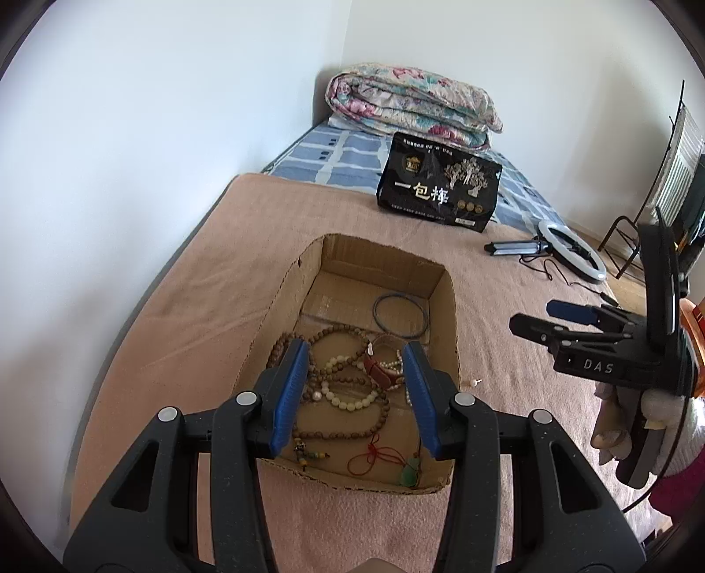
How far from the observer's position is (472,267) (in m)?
0.435

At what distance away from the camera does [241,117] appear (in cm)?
44.5

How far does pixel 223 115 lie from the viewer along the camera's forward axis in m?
0.384

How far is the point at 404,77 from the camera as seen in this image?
2.670 feet

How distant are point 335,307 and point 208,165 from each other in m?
0.333

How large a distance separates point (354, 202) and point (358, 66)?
72.8cm

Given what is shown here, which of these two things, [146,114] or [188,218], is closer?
[146,114]

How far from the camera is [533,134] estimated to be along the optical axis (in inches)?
48.88

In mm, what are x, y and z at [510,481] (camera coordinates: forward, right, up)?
(189, 166, -215)

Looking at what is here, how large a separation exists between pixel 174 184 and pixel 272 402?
37.9cm

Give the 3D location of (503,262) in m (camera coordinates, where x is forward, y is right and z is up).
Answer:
(0.466, 0.288, 0.030)

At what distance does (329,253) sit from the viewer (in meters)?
0.347

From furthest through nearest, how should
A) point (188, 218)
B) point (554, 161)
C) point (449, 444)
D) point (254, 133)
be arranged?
1. point (554, 161)
2. point (254, 133)
3. point (188, 218)
4. point (449, 444)

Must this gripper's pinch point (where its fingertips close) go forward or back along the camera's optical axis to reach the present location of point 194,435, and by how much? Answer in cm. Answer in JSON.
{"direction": "back", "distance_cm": 6.8}

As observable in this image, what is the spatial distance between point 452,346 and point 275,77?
694 millimetres

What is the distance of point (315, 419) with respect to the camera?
222 mm

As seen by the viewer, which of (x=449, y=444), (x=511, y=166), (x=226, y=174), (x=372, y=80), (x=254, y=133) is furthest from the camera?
(x=511, y=166)

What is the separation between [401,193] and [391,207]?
1.36 inches

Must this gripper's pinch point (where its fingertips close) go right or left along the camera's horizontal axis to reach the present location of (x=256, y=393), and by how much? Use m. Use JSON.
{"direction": "left", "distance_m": 0.031}

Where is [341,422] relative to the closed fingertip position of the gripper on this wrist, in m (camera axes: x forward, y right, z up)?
(0.093, -0.011, -0.097)

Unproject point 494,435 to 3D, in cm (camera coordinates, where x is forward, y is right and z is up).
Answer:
(5.8, 3.8, -4.3)

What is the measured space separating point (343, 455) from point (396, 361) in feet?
0.380

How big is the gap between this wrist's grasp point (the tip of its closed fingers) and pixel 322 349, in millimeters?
158

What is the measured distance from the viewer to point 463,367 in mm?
292

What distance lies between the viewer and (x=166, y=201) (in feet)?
1.015

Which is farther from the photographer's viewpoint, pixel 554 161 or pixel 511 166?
pixel 554 161

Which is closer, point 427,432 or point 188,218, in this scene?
point 427,432
